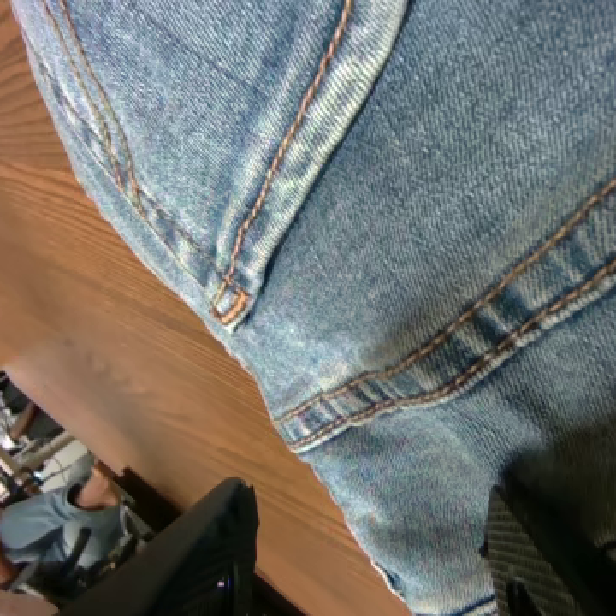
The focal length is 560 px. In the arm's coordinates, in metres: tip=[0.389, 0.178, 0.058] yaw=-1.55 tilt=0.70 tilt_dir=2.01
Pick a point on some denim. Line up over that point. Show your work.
Denim: pixel (529, 223)
Going straight down, the gripper lands at: (417, 451)
Gap right in the picture ≈ 0.011 m
Gap up in the picture ≈ 0.052 m
Picture right, in the arm's axes = (cos(yaw), sin(yaw)) = (cos(-1.55), sin(-1.55)) = (0.021, -1.000)
Picture up, in the arm's axes = (-sin(yaw), cos(yaw)) = (1.000, 0.021)
Move = gap right × picture right + gap up × picture up = 0.011 × (0.021, -1.000) + 0.052 × (1.000, 0.021) = (0.052, -0.010) m
New position = tip + move = (0.389, 0.178) + (0.052, -0.010) = (0.441, 0.168) m
Length of the move = √(0.052² + (-0.010)²) = 0.053 m
Already lined up (within 0.02 m)? 0.053 ≥ 0.02, so no
